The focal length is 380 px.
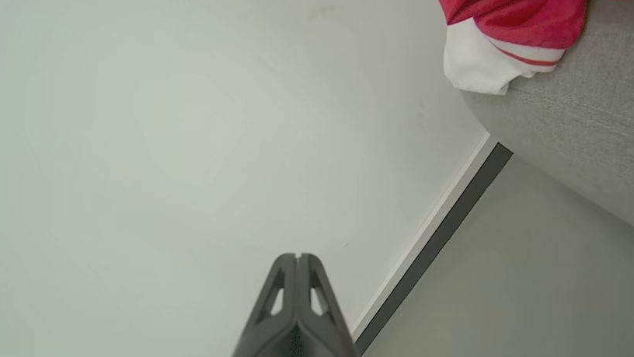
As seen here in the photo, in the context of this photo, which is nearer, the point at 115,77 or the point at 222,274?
the point at 115,77

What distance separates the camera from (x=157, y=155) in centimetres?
64.8

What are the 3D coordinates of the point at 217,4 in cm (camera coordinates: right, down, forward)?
(-14.3, -24.5, 57.9)

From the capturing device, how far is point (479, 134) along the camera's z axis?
2.315 feet

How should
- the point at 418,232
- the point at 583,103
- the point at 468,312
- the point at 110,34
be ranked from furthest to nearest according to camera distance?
the point at 418,232
the point at 468,312
the point at 110,34
the point at 583,103

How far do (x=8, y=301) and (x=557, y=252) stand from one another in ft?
3.340

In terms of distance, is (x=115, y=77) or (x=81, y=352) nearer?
(x=115, y=77)

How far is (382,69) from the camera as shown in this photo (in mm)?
643

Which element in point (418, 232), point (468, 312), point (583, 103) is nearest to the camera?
point (583, 103)

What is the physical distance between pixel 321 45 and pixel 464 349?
562 mm

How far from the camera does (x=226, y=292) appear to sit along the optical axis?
30.41 inches

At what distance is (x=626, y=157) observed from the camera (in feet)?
0.727

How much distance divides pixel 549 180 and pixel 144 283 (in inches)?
30.23

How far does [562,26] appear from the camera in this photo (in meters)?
0.245

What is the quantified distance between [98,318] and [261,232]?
41.3cm

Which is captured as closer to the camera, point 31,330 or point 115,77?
point 115,77

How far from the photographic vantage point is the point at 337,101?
2.142 feet

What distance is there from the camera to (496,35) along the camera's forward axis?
270 millimetres

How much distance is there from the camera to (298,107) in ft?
2.128

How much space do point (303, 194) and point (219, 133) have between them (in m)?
0.182

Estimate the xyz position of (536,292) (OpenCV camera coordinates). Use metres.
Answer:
(0.336, 0.172, 0.571)

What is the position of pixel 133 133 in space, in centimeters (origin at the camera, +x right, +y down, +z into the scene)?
(-30.2, -7.3, 62.9)

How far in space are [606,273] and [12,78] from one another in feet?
2.911
